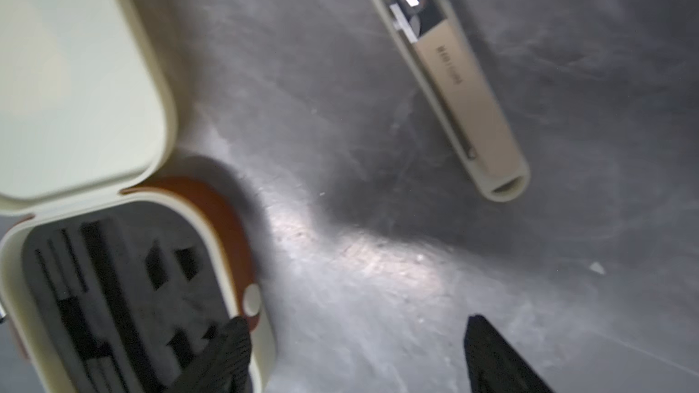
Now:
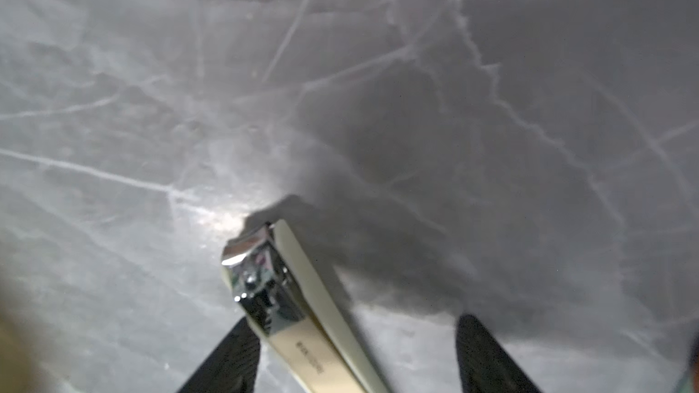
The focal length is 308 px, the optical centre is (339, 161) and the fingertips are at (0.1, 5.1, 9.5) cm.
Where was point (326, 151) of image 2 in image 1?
out of view
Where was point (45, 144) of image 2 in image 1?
out of view
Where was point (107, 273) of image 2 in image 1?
[286, 5]
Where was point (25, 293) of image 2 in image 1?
[205, 23]
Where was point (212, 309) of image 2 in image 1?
[372, 48]
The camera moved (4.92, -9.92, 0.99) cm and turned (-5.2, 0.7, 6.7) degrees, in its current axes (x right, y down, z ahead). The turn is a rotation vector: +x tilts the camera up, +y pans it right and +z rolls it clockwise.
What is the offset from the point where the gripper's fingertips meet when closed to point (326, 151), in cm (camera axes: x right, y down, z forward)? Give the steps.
In image 1: out of view, so can't triangulate
Estimated depth: about 8.6 cm
Right of the camera = (x - centre x) * depth / focal length = (326 - 339) * 8.6 / 308 = -0.4 cm
Down from the camera = (y - centre y) * depth / focal length = (151 - 161) * 8.6 / 308 = -0.3 cm
Offset = (right, down, depth) - fingertips = (-0.4, -0.3, 8.6) - (0.1, 5.1, 9.5) = (-0.5, -5.4, -0.9) cm
Between the fingers? no
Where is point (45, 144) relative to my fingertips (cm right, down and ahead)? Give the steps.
In image 1: out of view, so can't triangulate
Estimated depth: about 9.2 cm
Right of the camera = (x - centre x) * depth / focal length = (45 - 339) * 9.2 / 308 = -8.8 cm
Down from the camera = (y - centre y) * depth / focal length = (144 - 161) * 9.2 / 308 = -0.5 cm
Offset = (right, down, depth) - fingertips = (-8.8, -0.5, 9.2) - (0.1, 5.1, 9.5) = (-8.9, -5.6, -0.3) cm
Between the fingers? no
